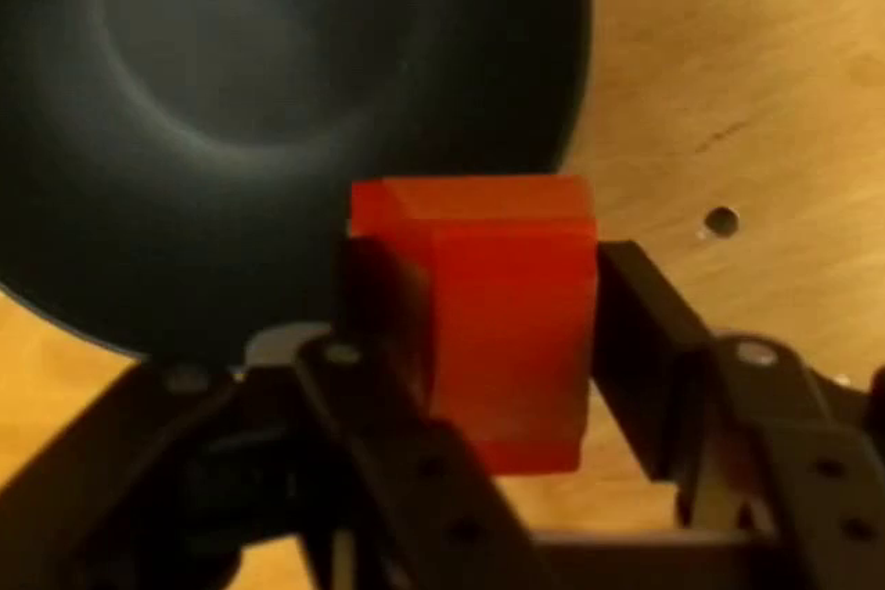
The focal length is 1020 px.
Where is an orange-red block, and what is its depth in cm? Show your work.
Position in the image: (514, 340)
Opposite edges: (358, 325), (594, 325)
Size in pixels = 594 - 358 = 236 px
Real size ≈ 3.3 cm
Depth = focal length * real size / size in pixels = 1020 * 3.3 / 236 = 14.3 cm
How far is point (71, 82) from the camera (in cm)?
28.8
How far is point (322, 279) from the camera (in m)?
0.274
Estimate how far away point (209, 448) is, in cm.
11.2
